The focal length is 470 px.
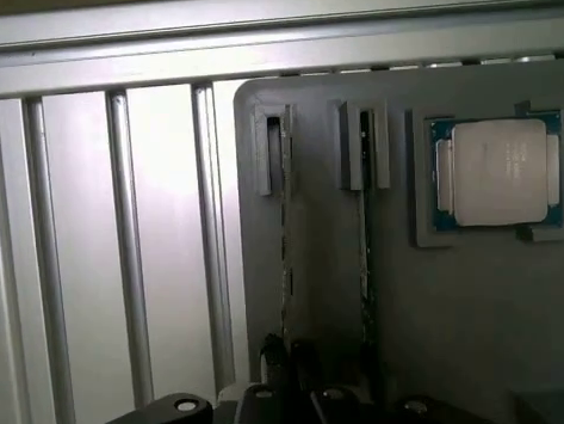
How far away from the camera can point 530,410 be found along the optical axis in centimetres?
20.5

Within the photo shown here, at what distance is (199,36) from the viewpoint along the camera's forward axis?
0.207m

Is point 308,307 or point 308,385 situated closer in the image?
point 308,385

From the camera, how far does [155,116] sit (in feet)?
0.685

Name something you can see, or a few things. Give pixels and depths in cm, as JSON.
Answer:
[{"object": "silver processor", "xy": [496, 171], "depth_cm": 19.1}, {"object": "ram", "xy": [284, 269], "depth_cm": 19.1}]

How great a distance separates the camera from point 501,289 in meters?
0.208

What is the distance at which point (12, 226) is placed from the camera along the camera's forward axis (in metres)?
0.208

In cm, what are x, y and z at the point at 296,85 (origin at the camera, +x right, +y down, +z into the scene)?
(0.6, -5.3, 20.0)

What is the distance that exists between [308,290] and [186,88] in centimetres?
10.4

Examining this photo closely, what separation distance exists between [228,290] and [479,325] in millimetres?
111

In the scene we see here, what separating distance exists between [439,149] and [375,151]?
29mm

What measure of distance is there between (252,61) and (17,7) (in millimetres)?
1105

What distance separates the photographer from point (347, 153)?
0.187 metres

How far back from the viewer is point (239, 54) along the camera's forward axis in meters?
0.206

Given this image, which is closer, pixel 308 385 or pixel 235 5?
pixel 308 385

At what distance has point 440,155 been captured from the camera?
0.628ft

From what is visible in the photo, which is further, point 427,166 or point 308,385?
point 427,166

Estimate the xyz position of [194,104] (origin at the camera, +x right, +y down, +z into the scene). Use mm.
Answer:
(-40, -49, 211)
